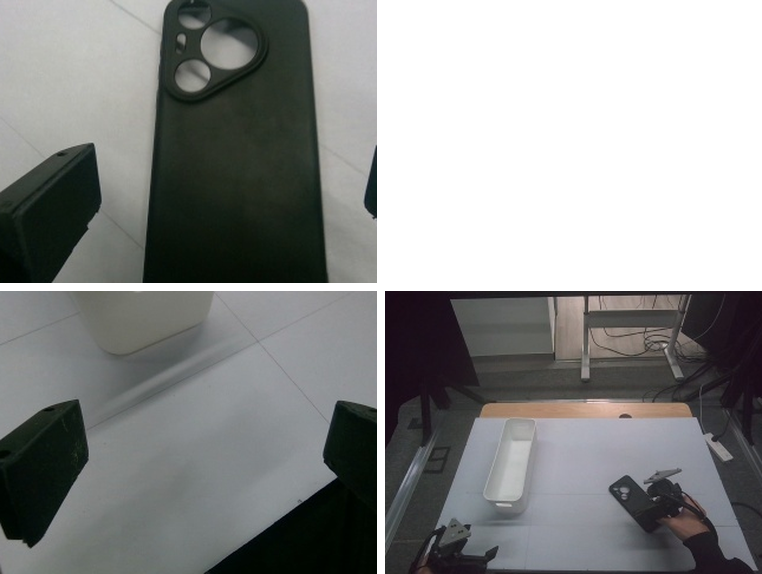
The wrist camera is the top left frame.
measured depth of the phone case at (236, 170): 12.3 cm
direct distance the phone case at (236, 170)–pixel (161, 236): 4.4 cm
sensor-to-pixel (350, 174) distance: 12.5 cm
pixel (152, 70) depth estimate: 15.1 cm
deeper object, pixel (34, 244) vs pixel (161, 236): pixel (161, 236)
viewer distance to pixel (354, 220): 12.0 cm
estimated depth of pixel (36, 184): 6.9 cm
